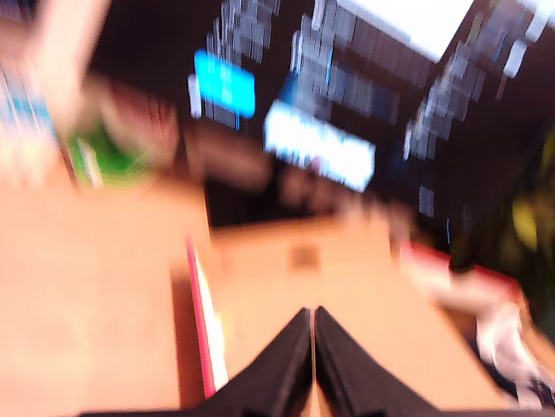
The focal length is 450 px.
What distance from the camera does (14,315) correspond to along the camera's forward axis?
31.4 centimetres

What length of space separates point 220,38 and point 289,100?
94mm

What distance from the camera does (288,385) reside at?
0.087m

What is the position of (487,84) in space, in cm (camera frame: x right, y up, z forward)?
(25.1, 14.8, 53.5)

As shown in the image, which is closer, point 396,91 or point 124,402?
point 124,402

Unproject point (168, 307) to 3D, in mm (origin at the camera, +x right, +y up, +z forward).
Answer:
(-93, -85, 388)

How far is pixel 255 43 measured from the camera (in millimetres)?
457

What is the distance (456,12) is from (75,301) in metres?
0.465

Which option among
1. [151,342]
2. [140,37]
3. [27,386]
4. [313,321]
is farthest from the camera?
[140,37]

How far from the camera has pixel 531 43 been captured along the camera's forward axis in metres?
0.521

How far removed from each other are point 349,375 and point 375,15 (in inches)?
17.82

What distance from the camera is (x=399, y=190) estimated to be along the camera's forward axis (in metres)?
0.585

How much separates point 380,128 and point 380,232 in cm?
14.0

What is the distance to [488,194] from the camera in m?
0.622

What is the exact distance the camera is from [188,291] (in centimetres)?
41.5

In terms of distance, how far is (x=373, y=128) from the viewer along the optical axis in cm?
53.1

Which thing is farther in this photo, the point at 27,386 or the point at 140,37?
the point at 140,37

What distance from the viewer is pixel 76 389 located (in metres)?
0.293

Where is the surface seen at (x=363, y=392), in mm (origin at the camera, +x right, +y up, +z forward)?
(16, -34, 82)

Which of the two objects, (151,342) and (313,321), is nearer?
(313,321)

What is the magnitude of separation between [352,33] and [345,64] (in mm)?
31

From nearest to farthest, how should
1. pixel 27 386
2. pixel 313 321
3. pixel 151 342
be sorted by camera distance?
pixel 313 321 < pixel 27 386 < pixel 151 342

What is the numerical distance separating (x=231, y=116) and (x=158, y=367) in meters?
0.268
